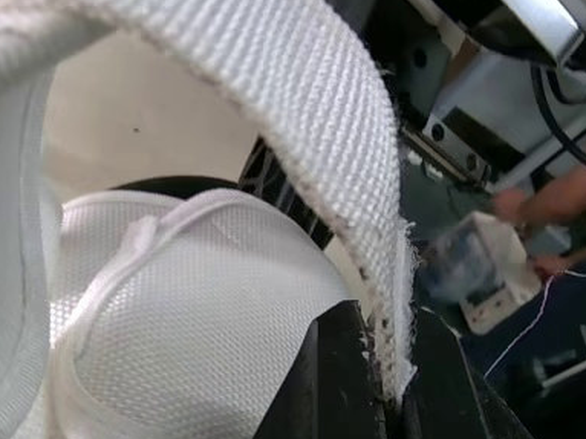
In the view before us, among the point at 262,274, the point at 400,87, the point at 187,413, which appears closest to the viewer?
the point at 187,413

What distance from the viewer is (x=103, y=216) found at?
137 millimetres

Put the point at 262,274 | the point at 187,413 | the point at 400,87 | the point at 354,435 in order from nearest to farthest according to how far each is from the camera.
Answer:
the point at 354,435 < the point at 187,413 < the point at 262,274 < the point at 400,87

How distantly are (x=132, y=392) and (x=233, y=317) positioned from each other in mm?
28

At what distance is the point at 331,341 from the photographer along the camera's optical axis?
0.074m

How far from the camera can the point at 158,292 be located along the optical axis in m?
0.113

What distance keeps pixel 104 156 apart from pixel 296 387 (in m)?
0.181

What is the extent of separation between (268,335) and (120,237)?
0.130 feet

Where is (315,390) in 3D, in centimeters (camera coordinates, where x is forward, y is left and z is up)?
(6.6, -0.3, -1.9)

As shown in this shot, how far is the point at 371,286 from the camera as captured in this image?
64 mm

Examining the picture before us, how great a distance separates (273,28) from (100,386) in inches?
2.38

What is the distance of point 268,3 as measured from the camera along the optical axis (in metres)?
0.064

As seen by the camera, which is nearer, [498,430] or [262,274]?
[498,430]

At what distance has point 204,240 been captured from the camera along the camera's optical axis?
5.30 inches

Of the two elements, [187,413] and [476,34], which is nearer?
[187,413]

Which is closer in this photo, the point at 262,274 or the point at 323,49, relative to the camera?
the point at 323,49

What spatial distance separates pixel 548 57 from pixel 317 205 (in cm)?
11.7

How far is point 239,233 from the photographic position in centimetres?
14.3

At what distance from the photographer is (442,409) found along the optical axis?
0.063 metres

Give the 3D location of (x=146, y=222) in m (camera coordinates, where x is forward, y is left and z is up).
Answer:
(0.133, 0.032, -0.001)

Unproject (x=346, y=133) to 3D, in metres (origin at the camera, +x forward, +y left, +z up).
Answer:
(0.063, -0.006, 0.009)

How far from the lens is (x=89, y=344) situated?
97mm
